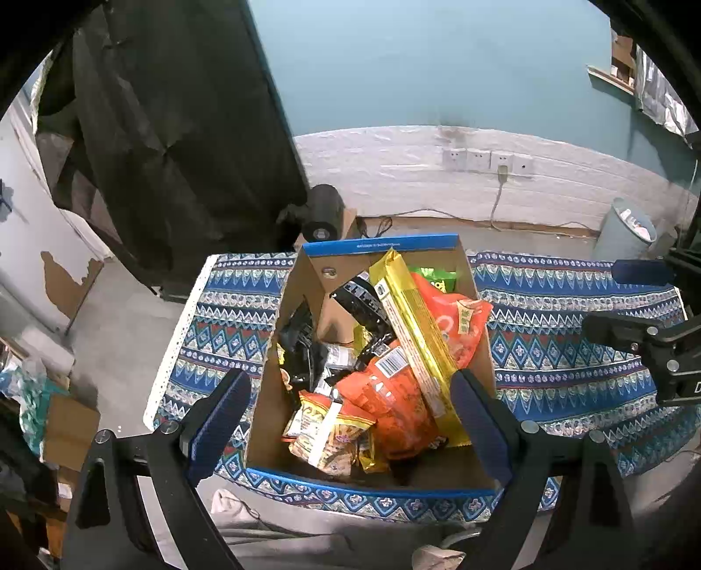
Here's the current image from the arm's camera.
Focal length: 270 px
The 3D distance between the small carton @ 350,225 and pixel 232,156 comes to 505mm.
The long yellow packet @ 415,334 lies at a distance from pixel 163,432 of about 231mm.
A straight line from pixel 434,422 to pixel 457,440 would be 36mm long.
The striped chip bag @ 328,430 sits 229mm from the camera.
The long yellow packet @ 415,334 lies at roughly 256mm from the camera.
